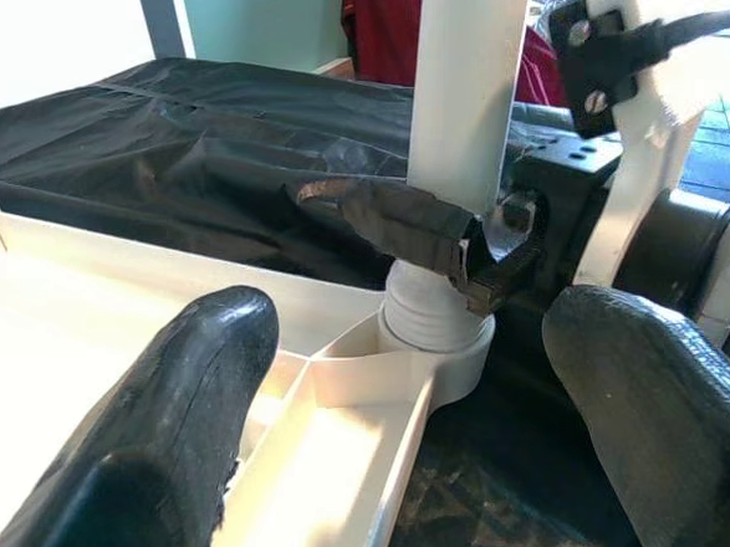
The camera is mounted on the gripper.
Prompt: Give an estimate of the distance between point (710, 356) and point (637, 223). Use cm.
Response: 8.0 cm

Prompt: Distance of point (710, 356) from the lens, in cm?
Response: 6.7 cm

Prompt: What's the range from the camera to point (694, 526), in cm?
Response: 6.3 cm

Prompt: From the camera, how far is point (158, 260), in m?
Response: 0.239 m

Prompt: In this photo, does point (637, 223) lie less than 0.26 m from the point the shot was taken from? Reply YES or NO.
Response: YES

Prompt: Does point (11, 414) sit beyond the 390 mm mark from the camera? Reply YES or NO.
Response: NO

